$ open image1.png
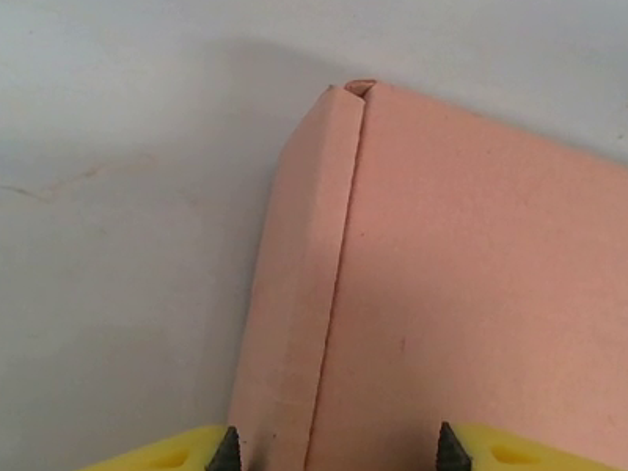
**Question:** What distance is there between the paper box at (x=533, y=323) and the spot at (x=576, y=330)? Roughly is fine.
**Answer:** 0.01 m

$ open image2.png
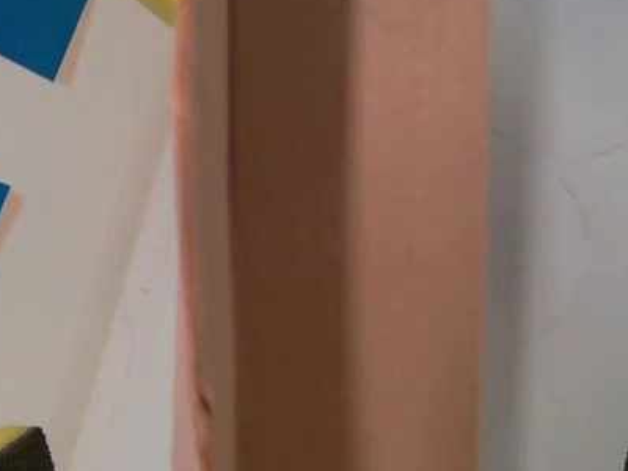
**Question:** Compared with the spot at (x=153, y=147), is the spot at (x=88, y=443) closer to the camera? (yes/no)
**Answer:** yes

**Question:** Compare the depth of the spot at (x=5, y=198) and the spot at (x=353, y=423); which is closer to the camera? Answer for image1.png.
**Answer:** the spot at (x=353, y=423)

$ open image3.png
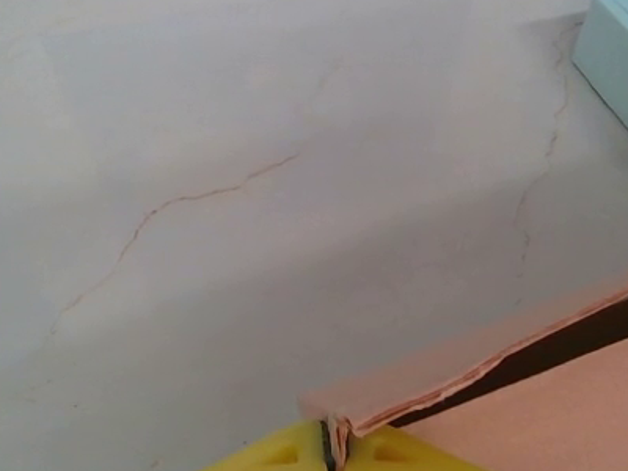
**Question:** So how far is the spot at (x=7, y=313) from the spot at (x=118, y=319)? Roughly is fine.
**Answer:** 0.04 m

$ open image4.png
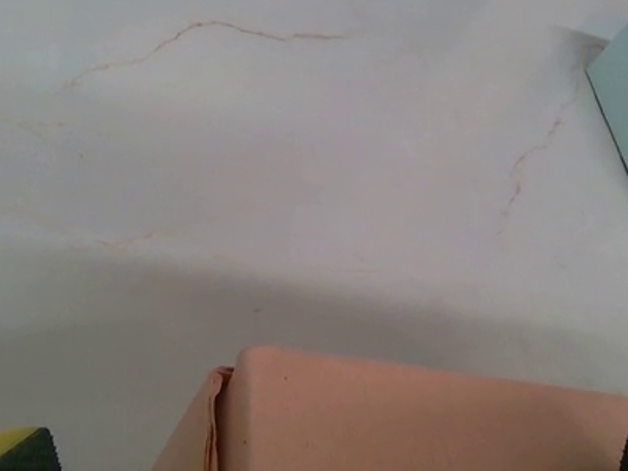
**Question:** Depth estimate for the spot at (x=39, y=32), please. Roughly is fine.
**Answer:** 0.23 m

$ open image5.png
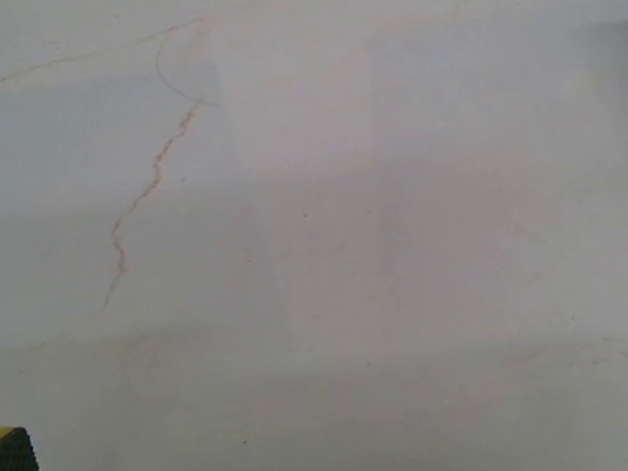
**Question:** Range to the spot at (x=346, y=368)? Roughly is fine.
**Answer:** 0.18 m

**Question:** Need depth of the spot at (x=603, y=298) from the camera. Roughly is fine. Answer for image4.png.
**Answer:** 0.26 m

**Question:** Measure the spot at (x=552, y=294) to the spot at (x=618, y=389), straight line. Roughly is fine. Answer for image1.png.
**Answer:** 0.02 m

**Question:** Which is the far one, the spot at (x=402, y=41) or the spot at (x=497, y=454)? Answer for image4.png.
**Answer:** the spot at (x=402, y=41)

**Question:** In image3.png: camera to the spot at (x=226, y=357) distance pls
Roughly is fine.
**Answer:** 0.23 m

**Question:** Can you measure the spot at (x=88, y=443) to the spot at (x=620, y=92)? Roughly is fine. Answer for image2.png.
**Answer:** 0.49 m

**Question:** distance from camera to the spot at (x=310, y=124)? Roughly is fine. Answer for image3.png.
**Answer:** 0.29 m

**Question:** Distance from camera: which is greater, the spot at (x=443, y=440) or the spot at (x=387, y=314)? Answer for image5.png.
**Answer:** the spot at (x=387, y=314)

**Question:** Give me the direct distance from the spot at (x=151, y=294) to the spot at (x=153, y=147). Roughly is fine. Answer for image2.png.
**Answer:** 0.21 m

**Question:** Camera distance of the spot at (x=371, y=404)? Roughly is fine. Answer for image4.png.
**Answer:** 0.09 m

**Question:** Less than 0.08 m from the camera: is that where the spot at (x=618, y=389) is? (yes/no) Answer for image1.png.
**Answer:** no

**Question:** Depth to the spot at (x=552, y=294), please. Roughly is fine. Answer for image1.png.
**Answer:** 0.11 m

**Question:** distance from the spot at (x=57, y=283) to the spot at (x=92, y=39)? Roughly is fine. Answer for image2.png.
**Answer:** 0.27 m

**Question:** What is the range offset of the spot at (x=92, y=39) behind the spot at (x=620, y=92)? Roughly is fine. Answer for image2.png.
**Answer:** 0.43 m

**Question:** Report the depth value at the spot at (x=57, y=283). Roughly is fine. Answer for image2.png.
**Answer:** 0.60 m

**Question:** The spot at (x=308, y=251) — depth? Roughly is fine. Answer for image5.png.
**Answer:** 0.20 m

